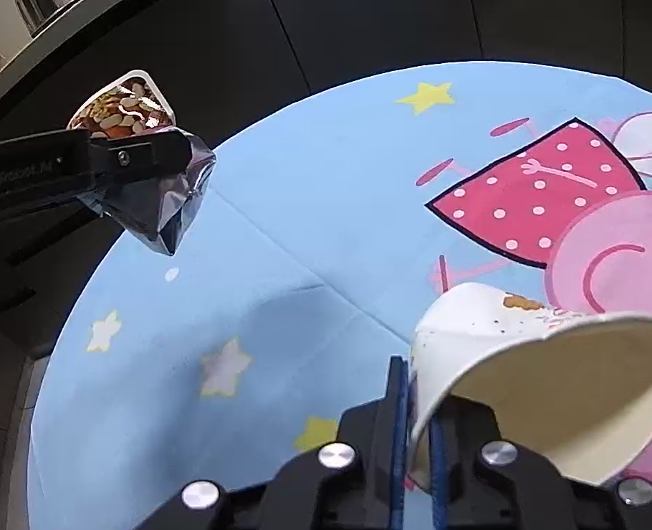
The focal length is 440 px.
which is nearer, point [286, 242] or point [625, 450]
Point [625, 450].
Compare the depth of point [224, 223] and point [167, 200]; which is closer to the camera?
Point [167, 200].
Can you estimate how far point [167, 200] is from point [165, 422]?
Around 0.133 m.
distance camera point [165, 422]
Around 0.238 m.
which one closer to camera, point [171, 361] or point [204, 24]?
Point [171, 361].
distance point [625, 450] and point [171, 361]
Around 0.250 m.
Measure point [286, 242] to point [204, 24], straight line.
Around 0.604 m.
